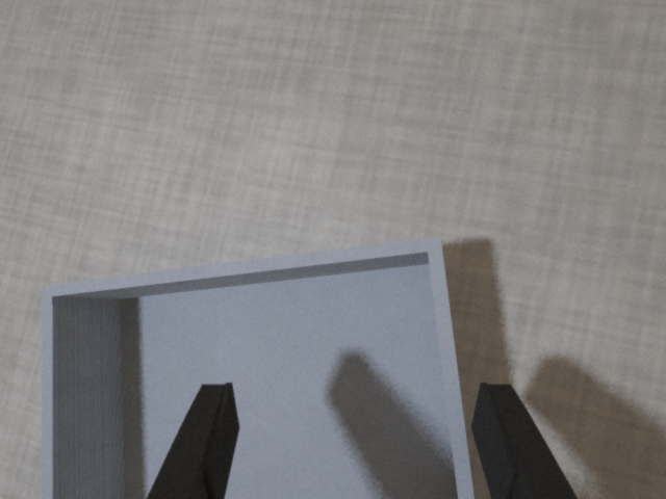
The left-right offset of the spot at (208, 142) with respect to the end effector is 5.9 cm left.
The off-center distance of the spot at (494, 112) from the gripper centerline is 5.2 cm right.
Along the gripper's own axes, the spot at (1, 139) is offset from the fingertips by 16.2 cm left, 2.8 cm up and 13.0 cm forward.
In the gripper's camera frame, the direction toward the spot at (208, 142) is up.
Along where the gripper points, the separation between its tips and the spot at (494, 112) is 9.0 cm.
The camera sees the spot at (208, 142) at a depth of 19.7 cm.
